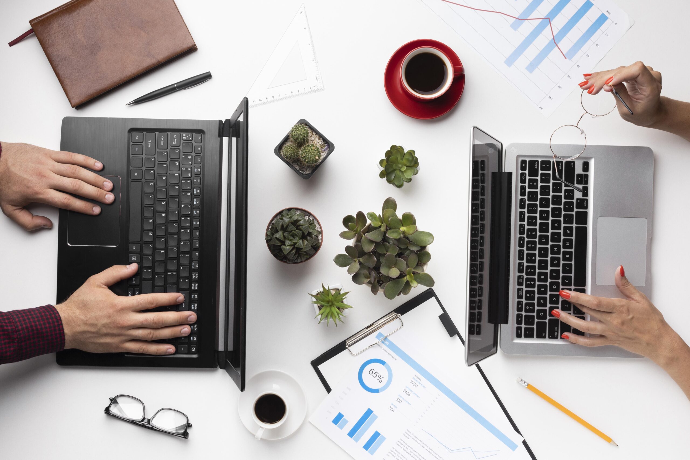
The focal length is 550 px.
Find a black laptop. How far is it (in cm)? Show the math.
Location: (165, 230)
Opposite edges: (144, 118), (192, 367)
Size in pixels = √((192 - 144)² + (367 - 118)²) = 254 px
Real size ≈ 37.0 cm
Depth = focal length × real size / size in pixels = 550 × 37.0 / 254 = 80.1 cm
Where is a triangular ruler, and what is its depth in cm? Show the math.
Location: (288, 65)
Opposite edges: (266, 103), (305, 9)
Size in pixels = √((305 - 266)² + (103 - 9)²) = 102 px
Real size ≈ 15.5 cm
Depth = focal length × real size / size in pixels = 550 × 15.5 / 102 = 83.6 cm
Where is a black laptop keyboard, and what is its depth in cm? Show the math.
Location: (165, 218)
Opposite edges: (164, 132), (178, 353)
Size in pixels = √((178 - 164)² + (353 - 132)²) = 221 px
Real size ≈ 32.4 cm
Depth = focal length × real size / size in pixels = 550 × 32.4 / 221 = 80.6 cm
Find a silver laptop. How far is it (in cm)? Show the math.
Location: (550, 241)
Opposite edges: (469, 365), (604, 145)
Size in pixels = √((604 - 469)² + (365 - 145)²) = 258 px
Real size ≈ 39.0 cm
Depth = focal length × real size / size in pixels = 550 × 39.0 / 258 = 83.1 cm
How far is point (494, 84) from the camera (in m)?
0.849
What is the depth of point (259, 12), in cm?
84.0
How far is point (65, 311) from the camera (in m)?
0.793
